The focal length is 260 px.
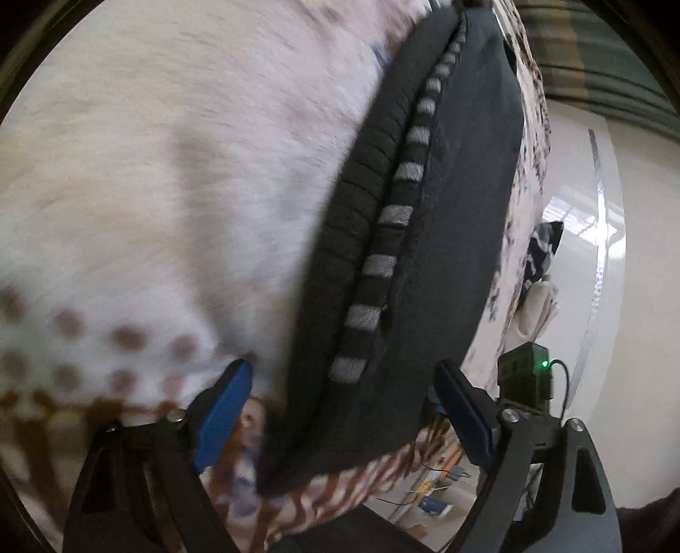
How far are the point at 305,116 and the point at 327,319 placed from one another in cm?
7.5

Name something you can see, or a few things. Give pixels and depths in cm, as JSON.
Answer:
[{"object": "fleece blanket", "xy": [169, 169], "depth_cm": 5.1}]

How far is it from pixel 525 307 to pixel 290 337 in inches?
29.16

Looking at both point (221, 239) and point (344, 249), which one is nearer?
point (221, 239)

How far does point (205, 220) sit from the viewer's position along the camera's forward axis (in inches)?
2.44

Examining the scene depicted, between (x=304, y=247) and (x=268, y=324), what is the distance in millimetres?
29

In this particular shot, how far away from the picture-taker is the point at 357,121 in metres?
0.090

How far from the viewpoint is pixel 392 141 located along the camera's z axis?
99mm

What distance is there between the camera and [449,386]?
0.090 metres

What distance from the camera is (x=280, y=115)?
68 mm

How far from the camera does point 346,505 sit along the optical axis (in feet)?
0.565

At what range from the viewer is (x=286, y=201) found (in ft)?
0.258

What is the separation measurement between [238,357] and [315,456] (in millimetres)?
63

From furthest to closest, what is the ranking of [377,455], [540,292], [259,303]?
[540,292] → [377,455] → [259,303]

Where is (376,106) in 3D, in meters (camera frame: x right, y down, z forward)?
(0.017, -0.081, 0.094)

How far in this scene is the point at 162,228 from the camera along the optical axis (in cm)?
5.4

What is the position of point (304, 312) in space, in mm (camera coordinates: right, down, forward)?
(-12, 8, 97)

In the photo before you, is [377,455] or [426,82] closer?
[426,82]
